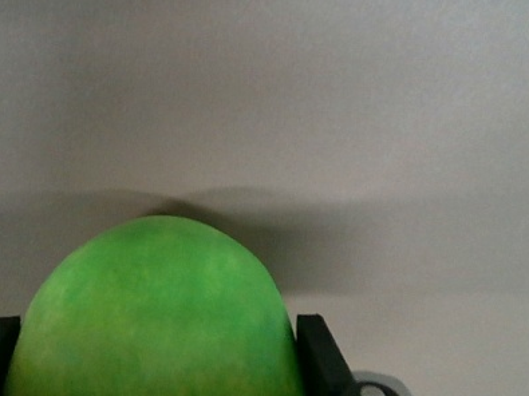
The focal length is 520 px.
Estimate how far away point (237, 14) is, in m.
0.140
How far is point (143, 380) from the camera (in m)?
0.113
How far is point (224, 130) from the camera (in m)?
0.155
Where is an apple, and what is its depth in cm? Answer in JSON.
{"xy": [156, 347], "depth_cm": 11.5}
